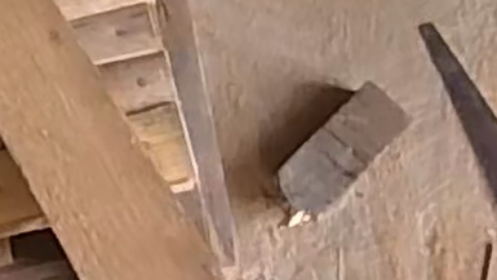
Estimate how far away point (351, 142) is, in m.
0.818
